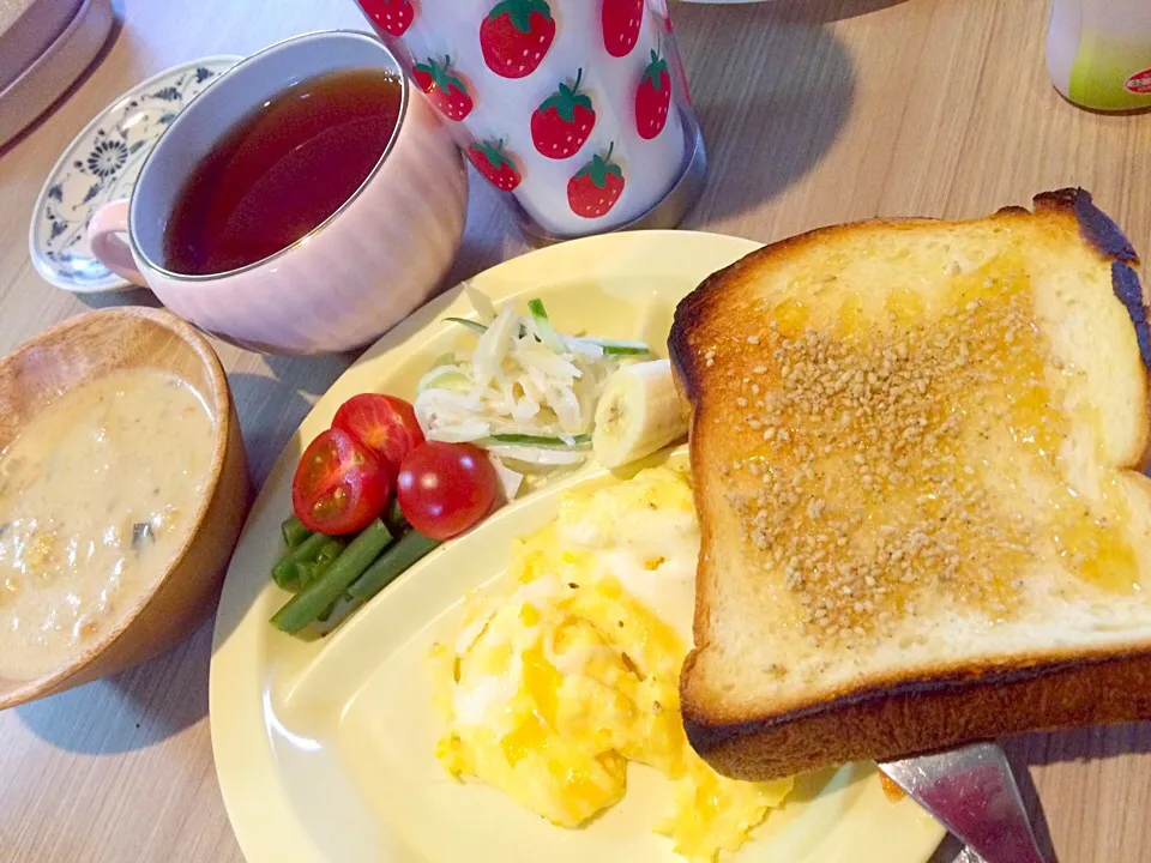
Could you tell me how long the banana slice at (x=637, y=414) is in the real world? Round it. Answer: around 0.04 metres
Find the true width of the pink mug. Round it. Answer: around 0.11 metres
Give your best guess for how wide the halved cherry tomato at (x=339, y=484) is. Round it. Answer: around 0.03 metres
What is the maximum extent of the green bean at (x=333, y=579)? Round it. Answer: around 0.04 metres
